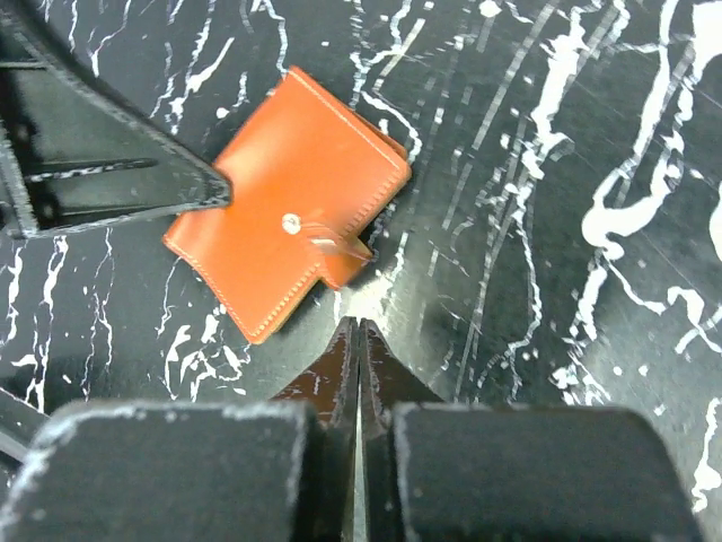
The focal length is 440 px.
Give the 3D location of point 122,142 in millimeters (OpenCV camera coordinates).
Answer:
(-100, -55, 181)

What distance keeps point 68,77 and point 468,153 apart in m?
0.154

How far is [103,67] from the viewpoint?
10.25 inches

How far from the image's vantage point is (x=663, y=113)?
6.21 inches

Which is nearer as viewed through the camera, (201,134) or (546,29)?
(546,29)

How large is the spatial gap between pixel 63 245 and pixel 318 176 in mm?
182

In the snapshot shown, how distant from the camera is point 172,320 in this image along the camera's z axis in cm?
23.3

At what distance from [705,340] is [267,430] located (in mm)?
171

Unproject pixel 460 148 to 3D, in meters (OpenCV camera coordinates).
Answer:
(0.040, -0.053, 0.183)

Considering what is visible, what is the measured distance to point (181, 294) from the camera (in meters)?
0.232

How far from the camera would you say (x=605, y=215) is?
16.3 cm

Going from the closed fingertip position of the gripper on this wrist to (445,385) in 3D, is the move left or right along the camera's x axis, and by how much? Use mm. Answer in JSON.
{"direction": "right", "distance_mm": 34}

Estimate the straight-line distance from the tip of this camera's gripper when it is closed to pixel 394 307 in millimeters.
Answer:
44

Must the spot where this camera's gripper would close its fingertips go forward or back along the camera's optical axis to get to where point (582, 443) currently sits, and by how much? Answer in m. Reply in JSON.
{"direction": "back", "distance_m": 0.116}

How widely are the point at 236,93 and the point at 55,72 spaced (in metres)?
0.085

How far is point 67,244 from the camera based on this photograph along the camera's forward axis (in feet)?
0.869

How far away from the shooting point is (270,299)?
19.3 cm

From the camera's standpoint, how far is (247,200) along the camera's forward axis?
0.204 metres

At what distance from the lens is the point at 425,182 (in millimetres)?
188

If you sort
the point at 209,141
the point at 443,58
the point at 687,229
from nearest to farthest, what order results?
the point at 687,229
the point at 443,58
the point at 209,141

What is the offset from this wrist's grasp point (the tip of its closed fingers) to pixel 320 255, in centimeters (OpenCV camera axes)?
(-1.6, -2.8, 3.0)

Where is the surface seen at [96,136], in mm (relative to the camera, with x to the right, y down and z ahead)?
(-108, -56, 176)

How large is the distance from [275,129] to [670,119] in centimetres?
15.6

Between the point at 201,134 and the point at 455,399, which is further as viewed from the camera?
the point at 201,134

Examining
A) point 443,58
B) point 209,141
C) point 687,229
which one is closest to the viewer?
point 687,229

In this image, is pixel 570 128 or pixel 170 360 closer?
pixel 570 128

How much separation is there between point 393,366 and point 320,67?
0.162m
